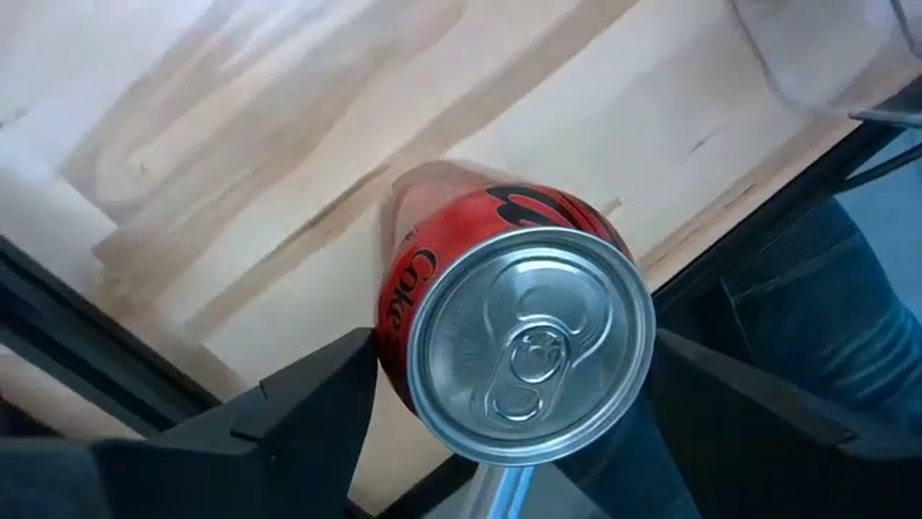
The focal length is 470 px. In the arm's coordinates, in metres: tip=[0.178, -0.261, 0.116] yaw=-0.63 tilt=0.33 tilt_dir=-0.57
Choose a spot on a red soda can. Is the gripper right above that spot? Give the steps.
Red soda can: pixel (532, 353)
Going straight down, the gripper lands at: (508, 345)
Gap right in the image ≈ -0.002 m
Gap up in the image ≈ 0.007 m
Image right, in the arm's axes = (cos(yaw), sin(yaw)) = (cos(-0.63), sin(-0.63)) = (0.808, -0.589)
Image up, in the arm's axes = (-sin(yaw), cos(yaw)) = (0.589, 0.808)
Move = gap right * image right + gap up * image up = -0.002 * (0.808, -0.589) + 0.007 * (0.589, 0.808) = (0.003, 0.007) m
Target = tip + move = (0.178, -0.261) + (0.003, 0.007) = (0.181, -0.254) m
Length of the move = sqrt(0.003^2 + 0.007^2) = 0.008 m
Lined up (within 0.02 m)? 0.008 < 0.02, so yes
